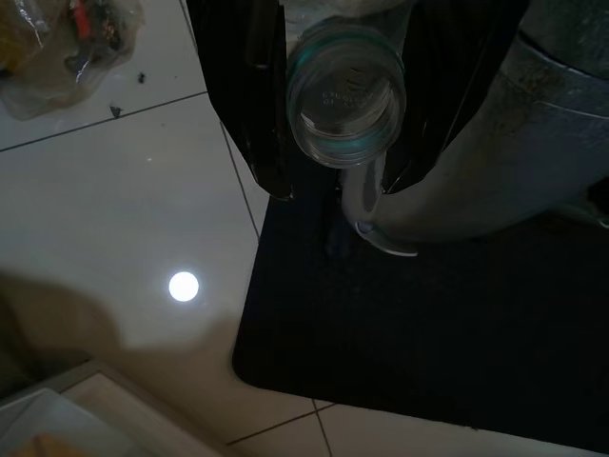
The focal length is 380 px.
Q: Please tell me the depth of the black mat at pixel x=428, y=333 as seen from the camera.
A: about 66.2 cm
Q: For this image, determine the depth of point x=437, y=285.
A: about 66.6 cm
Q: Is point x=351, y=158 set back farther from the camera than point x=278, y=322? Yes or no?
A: no
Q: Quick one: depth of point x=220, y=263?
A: about 64.0 cm
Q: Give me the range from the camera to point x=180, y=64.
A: about 65.3 cm
